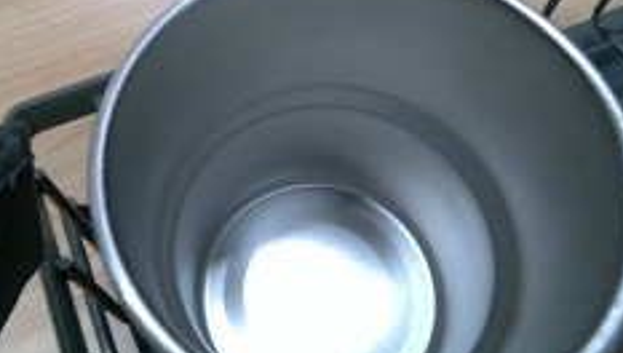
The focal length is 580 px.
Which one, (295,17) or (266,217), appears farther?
(266,217)

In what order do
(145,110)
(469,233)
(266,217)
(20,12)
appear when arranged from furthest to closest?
(20,12) → (266,217) → (469,233) → (145,110)

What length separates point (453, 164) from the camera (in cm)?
10.8

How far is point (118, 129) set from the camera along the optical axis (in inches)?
2.91

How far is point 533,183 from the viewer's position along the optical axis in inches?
3.70

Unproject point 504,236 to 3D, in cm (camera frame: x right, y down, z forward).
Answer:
(3.2, 1.0, 10.0)

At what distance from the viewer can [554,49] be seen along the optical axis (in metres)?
0.084

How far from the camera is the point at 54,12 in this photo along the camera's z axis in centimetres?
25.3

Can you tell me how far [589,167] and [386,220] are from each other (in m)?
0.053

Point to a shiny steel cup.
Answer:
(370, 201)

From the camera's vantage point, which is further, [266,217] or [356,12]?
[266,217]

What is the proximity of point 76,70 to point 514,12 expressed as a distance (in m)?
0.204

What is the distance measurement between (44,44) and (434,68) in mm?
206

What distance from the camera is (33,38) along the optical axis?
246 mm

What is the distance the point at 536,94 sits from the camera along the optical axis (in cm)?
8.9

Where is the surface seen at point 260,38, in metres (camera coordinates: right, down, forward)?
(-0.008, -0.023, 0.094)

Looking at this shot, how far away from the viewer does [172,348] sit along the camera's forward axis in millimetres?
61
